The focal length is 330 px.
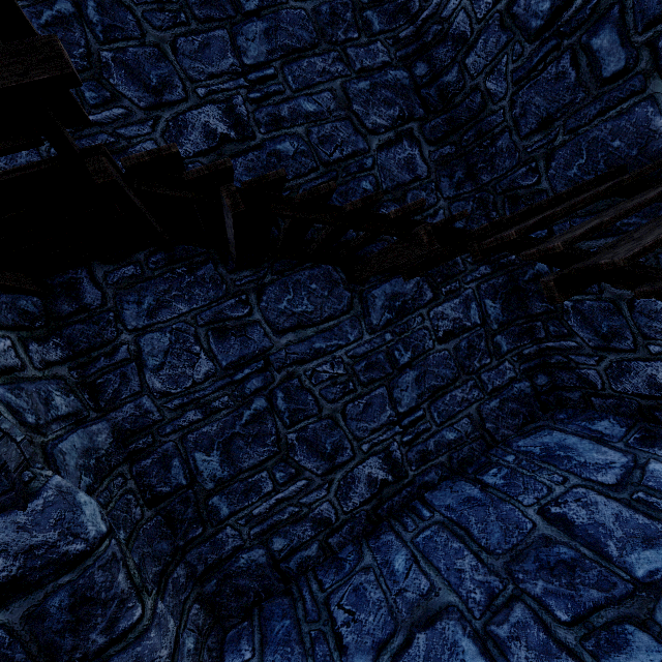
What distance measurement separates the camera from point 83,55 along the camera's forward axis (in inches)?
149

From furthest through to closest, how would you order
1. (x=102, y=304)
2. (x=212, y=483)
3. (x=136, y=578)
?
(x=212, y=483), (x=102, y=304), (x=136, y=578)

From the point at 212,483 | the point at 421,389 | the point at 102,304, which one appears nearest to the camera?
the point at 102,304

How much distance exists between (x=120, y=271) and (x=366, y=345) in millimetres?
3201

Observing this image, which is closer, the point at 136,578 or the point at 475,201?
the point at 136,578

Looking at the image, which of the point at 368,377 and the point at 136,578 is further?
the point at 368,377

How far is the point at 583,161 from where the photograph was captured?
3701 millimetres

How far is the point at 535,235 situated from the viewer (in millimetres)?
4621

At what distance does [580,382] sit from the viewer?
197 inches

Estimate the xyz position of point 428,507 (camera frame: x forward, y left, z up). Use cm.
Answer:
(461, -136, -246)

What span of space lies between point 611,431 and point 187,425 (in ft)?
18.3

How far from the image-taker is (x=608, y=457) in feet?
13.4

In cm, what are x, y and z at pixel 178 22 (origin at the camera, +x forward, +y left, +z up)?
(405, 187, 377)

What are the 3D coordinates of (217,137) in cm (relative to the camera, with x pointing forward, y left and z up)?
(416, 142, 244)

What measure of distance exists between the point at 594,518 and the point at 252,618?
4.11 metres

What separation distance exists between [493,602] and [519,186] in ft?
15.9

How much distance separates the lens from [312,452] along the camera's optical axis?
175 inches

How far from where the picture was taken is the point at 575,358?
491 centimetres

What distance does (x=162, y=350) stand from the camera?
399cm

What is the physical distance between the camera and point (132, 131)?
12.8ft

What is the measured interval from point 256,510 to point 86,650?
6.71 feet

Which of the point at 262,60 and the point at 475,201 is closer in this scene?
the point at 262,60

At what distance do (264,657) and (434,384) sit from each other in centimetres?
381
